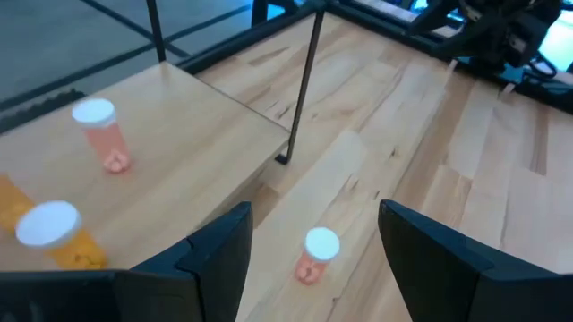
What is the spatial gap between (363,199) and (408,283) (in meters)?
0.25

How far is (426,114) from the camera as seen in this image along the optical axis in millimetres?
453

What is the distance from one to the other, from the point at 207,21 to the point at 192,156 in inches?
92.80

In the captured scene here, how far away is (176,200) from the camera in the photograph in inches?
9.45

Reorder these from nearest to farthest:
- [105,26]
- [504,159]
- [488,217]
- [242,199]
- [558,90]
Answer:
1. [242,199]
2. [488,217]
3. [504,159]
4. [558,90]
5. [105,26]

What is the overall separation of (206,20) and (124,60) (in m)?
0.78

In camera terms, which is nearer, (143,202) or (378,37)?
(143,202)

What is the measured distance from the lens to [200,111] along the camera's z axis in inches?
12.36

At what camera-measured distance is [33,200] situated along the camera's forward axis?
223mm

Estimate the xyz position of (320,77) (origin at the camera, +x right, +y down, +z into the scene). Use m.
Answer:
(0.051, -0.143, 0.479)

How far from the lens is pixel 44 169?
0.792ft

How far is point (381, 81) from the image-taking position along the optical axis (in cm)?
49.8

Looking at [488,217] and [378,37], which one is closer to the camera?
[488,217]

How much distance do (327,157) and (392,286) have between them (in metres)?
0.16

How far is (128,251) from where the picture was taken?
20.7 cm

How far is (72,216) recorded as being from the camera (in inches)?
6.17

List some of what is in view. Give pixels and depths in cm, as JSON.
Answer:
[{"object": "orange bottle", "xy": [55, 234], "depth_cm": 14.7}]

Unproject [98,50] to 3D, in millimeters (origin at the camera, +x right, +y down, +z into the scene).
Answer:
(-1220, -726, 1838)
